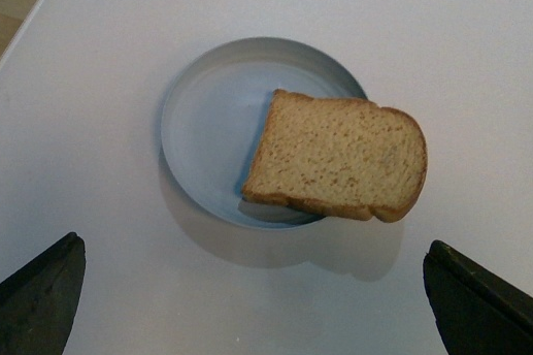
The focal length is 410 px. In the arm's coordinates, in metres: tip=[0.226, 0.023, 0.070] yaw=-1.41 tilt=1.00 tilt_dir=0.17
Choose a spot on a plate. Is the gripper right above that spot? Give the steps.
Plate: pixel (217, 103)
Where the gripper would land: (218, 337)
Error right in the picture ≈ -0.005 m
Error up in the picture ≈ 0.212 m
Picture right, in the arm's axes = (cos(yaw), sin(yaw)) = (cos(-1.41), sin(-1.41)) = (0.160, -0.987)
Picture up, in the arm's axes = (-sin(yaw), cos(yaw)) = (0.987, 0.160)
Move = error right * picture right + error up * picture up = -0.005 * (0.160, -0.987) + 0.212 * (0.987, 0.160) = (0.208, 0.039) m
Target = tip + move = (0.226, 0.023) + (0.208, 0.039) = (0.434, 0.062) m
Length of the move = sqrt(0.208^2 + 0.039^2) = 0.212 m
Lined up (within 0.02 m)? 0.212 >= 0.02, so no
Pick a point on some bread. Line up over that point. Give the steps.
Bread: pixel (346, 158)
Where the gripper would land: (218, 337)
Error right in the picture ≈ 0.106 m
Error up in the picture ≈ 0.139 m
Picture right, in the arm's axes = (cos(yaw), sin(yaw)) = (cos(-1.41), sin(-1.41)) = (0.160, -0.987)
Picture up, in the arm's axes = (-sin(yaw), cos(yaw)) = (0.987, 0.160)
Move = error right * picture right + error up * picture up = 0.106 * (0.160, -0.987) + 0.139 * (0.987, 0.160) = (0.154, -0.082) m
Target = tip + move = (0.226, 0.023) + (0.154, -0.082) = (0.380, -0.059) m
Length of the move = sqrt(0.154^2 + (-0.082)^2) = 0.174 m
Lined up to begin with (within 0.02 m)? 0.174 >= 0.02, so no
